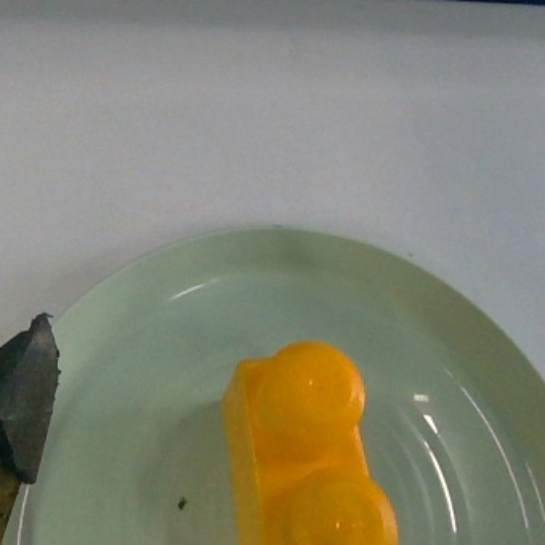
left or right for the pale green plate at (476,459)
right

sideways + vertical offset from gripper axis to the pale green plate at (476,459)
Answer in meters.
right 0.062 m / down 0.107 m

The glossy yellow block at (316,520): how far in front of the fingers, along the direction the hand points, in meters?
0.015 m

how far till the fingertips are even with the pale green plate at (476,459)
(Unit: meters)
0.066 m

